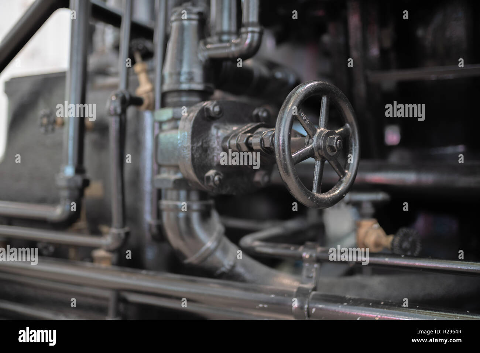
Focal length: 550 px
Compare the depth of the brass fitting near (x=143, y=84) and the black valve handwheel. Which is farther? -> the brass fitting
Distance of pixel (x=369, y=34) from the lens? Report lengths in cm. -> about 143.4cm
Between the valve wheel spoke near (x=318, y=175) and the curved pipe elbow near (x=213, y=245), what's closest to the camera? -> the valve wheel spoke
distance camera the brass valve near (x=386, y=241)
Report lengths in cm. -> about 108.8cm
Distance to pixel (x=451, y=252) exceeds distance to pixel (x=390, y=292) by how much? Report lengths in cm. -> about 40.4cm
